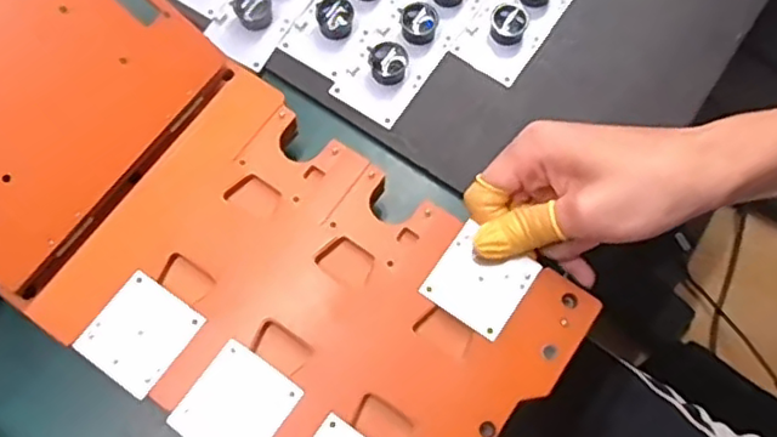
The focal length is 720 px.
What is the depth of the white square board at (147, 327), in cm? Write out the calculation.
Opposite edges: (171, 292), (105, 374)
Real size ≈ 5.1 cm
Size in the image = √((171 - 105)² + (374 - 292)²) = 105 px
Depth = focal length · real size / size in the image = 720 · 5.1 / 105 = 35.0 cm
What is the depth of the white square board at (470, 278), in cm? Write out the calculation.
Opposite edges: (442, 255), (518, 305)
Real size ≈ 4.6 cm
Size in the image = √((518 - 442)² + (305 - 255)²) = 91 px
Depth = focal length · real size / size in the image = 720 · 4.6 / 91 = 36.4 cm
